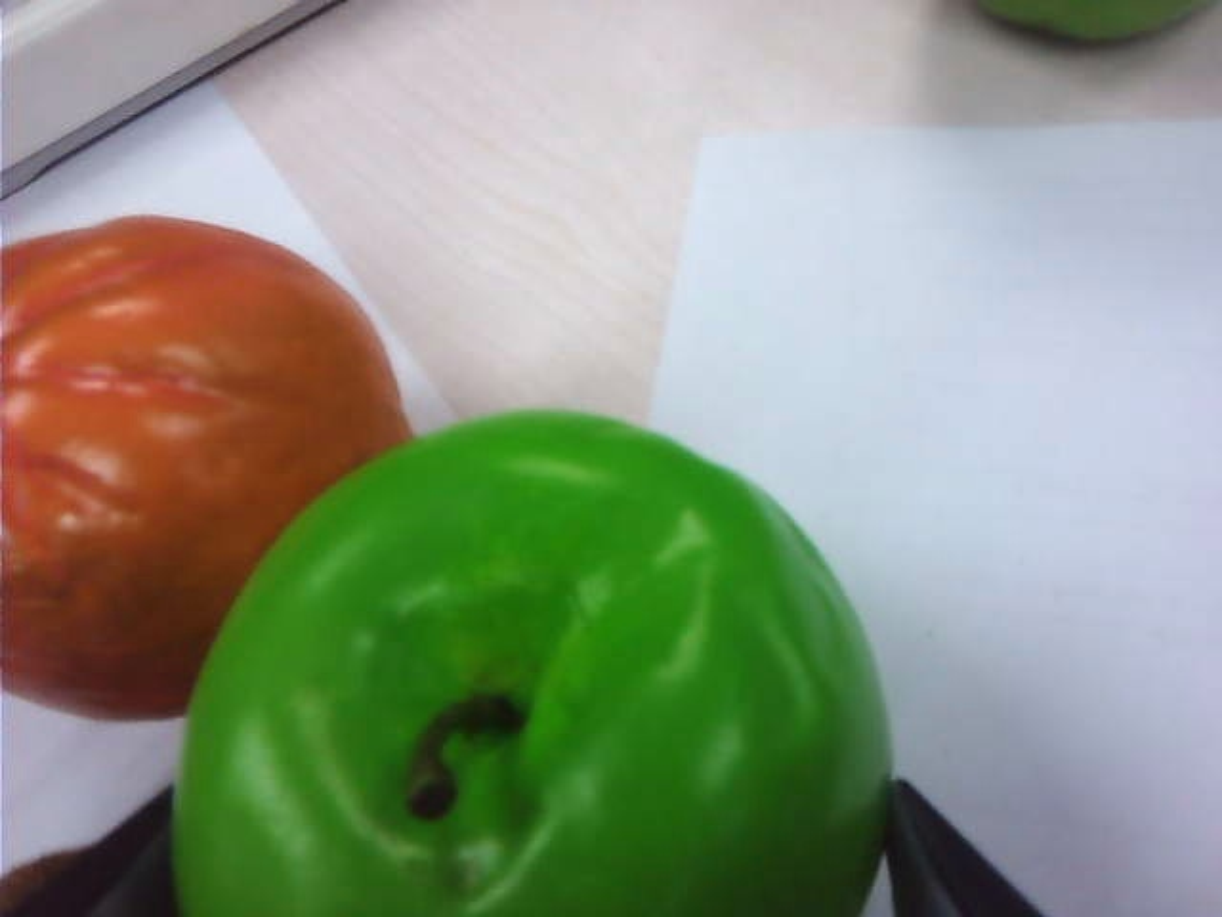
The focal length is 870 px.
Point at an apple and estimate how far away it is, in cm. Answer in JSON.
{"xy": [535, 669], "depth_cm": 8.4}
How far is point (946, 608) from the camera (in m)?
0.14
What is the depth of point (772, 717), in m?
0.08
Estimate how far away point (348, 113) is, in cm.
22.9
